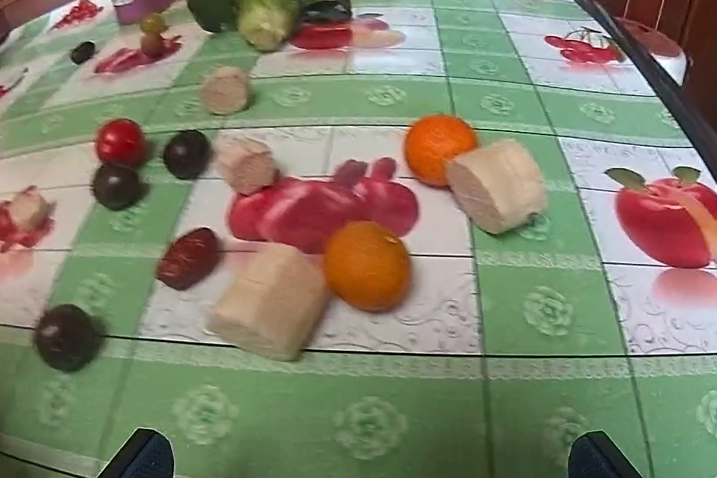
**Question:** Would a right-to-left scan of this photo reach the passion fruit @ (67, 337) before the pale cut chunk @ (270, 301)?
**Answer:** no

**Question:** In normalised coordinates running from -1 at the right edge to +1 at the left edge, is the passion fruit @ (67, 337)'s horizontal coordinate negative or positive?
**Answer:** positive

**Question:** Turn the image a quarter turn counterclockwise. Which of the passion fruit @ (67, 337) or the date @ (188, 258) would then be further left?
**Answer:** the date

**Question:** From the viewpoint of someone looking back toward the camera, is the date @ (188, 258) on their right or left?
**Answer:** right

